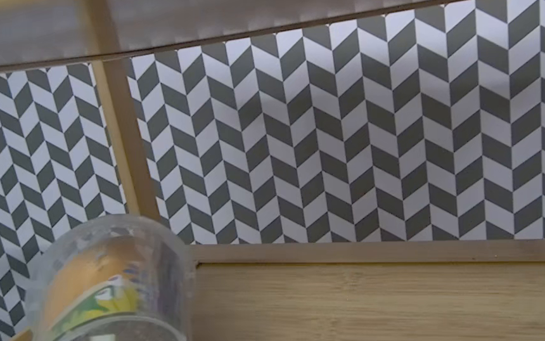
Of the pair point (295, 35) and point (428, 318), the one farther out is point (295, 35).
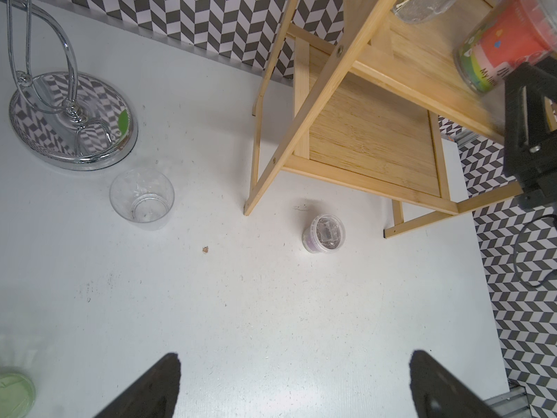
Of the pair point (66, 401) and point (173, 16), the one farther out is point (173, 16).
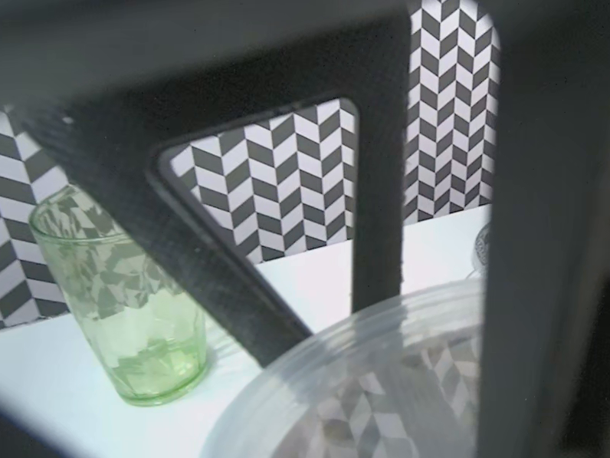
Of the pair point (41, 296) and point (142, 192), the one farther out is point (41, 296).
